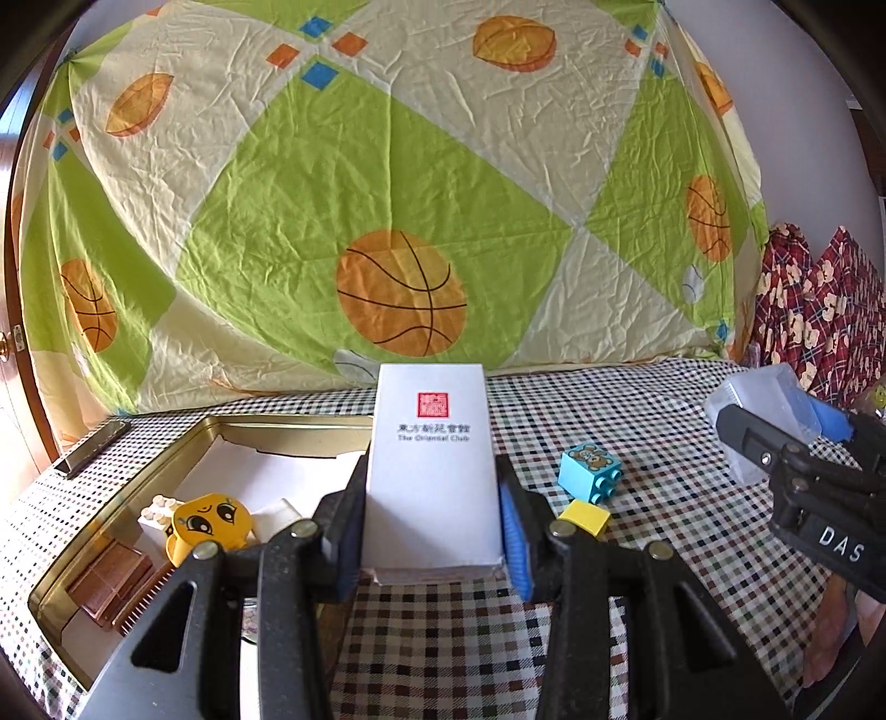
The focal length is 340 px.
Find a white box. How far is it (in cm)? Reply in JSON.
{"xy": [432, 526], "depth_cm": 9.0}
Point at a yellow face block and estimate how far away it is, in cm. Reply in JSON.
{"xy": [588, 516], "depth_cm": 18.8}
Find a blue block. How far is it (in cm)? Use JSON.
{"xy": [588, 471], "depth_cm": 22.1}
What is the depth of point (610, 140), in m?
0.349
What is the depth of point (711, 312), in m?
0.450
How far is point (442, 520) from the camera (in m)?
0.091
